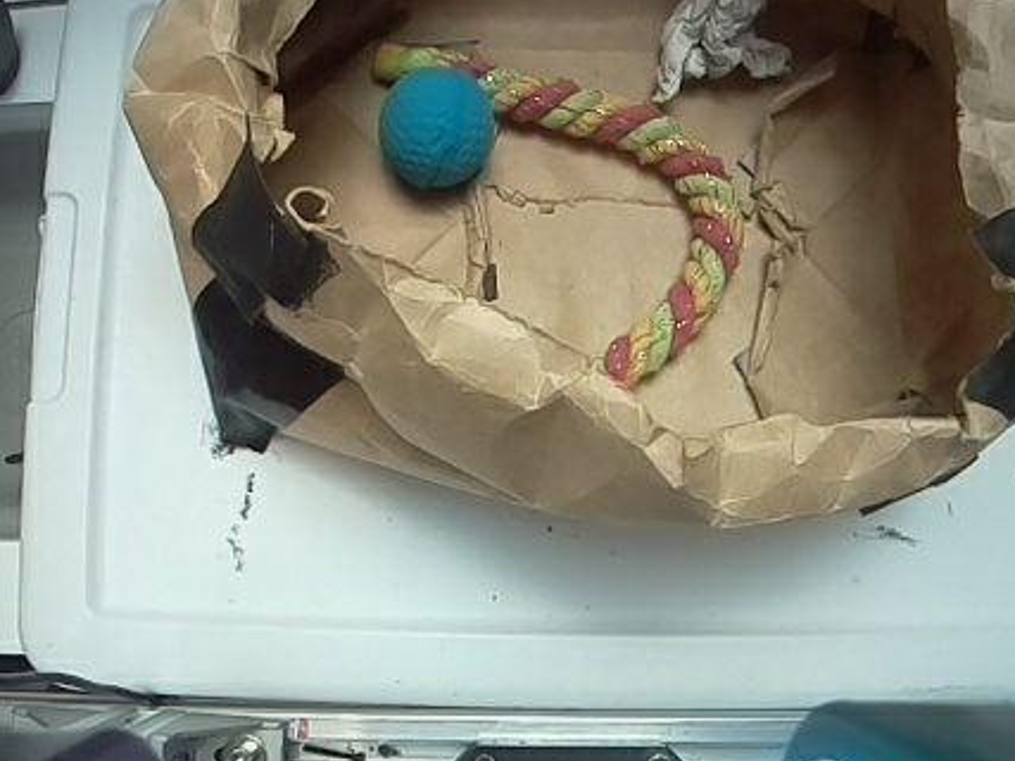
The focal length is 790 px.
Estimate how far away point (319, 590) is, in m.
0.288
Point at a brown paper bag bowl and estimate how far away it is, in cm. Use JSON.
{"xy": [448, 417], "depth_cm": 20.1}
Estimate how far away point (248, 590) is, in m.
0.288
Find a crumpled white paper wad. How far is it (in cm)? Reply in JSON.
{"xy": [716, 17], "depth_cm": 27.4}
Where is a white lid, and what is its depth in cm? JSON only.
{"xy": [540, 598], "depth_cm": 28.6}
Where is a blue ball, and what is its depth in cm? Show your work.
Location: (438, 129)
Edge pixels: (437, 67), (437, 191)
Size in the image = 191 - 67 = 124 px
Actual size ~ 4.3 cm
Distance = focal length * actual size / size in the image = 790 * 4.3 / 124 = 27.4 cm
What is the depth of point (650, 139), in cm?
28.9
